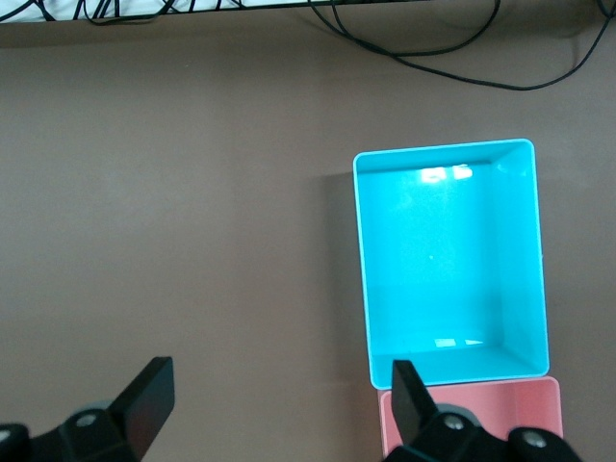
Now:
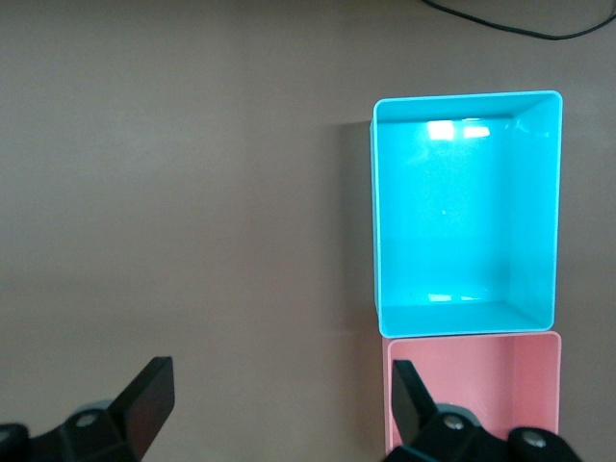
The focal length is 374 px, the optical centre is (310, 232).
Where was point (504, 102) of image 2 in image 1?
[480, 150]
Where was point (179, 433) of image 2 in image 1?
out of view
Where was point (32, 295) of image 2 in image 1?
[19, 356]
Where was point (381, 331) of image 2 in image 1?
[373, 382]
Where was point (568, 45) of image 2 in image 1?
[536, 95]
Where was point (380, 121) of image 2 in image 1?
[362, 172]
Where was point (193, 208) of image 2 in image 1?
[183, 262]
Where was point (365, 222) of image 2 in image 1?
[353, 270]
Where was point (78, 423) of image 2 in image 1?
on the gripper
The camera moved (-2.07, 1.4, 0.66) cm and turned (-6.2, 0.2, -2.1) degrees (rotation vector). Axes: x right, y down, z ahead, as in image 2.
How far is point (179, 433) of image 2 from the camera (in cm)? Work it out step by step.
In image 1: out of view, so can't triangulate
Depth ~ 63.9 cm
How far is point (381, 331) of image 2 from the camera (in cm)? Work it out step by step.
In image 1: (373, 382)
Lens distortion: small
Without the rotation = (373, 382) rotated by (6.2, -0.2, 2.1) degrees = (365, 339)
Parallax in x = 365 - 381 = -16 px
Pixels from centre = 365 - 310 = 55 px
Depth = (focal length * move right - pixels from centre * move ahead) / parallax = (374 * (-2.07) - 55 * 0.66) / (-16) = (-774.18 - 36.3) / (-16) = -810.48 / (-16) = 50.7 cm
